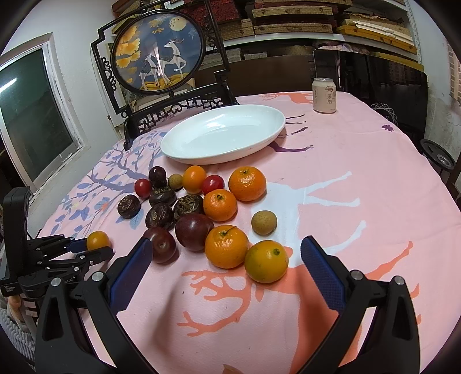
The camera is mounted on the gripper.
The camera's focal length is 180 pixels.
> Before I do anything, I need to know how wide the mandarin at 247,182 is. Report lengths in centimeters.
4.2cm
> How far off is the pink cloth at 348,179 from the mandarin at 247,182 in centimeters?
13.7cm
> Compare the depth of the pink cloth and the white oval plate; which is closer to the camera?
the pink cloth
